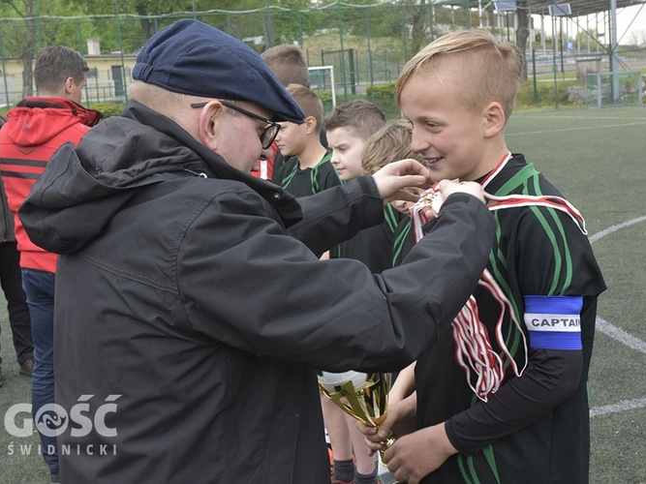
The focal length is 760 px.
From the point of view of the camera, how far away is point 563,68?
4108 cm

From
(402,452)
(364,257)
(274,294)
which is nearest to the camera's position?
(274,294)

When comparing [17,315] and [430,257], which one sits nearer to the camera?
[430,257]

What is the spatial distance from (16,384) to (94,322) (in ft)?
15.2

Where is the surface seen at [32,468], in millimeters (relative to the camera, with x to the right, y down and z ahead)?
(-1700, 1329, 4472)

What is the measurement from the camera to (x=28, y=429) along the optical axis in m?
5.08

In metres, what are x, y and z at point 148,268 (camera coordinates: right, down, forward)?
(-0.36, 0.05, 1.57)

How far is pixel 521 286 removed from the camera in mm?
1962

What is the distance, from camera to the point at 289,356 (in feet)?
5.15

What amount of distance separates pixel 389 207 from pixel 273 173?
86.9 inches

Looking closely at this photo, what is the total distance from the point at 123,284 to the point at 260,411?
0.40 metres

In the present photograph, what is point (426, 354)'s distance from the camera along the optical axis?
2243mm

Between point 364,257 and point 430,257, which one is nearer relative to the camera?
point 430,257

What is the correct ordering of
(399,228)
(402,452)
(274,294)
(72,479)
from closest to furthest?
(274,294), (72,479), (402,452), (399,228)

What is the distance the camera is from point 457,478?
2133 mm

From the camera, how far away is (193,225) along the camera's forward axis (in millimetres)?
1527

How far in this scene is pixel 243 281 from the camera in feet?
4.94

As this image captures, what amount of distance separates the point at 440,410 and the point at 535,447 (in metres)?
0.28

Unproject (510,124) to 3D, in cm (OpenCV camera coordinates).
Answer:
(652, -408, 2634)

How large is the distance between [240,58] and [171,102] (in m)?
0.19

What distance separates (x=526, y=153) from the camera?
1804cm

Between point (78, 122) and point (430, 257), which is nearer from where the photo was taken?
point (430, 257)

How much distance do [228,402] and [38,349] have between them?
3.16 m
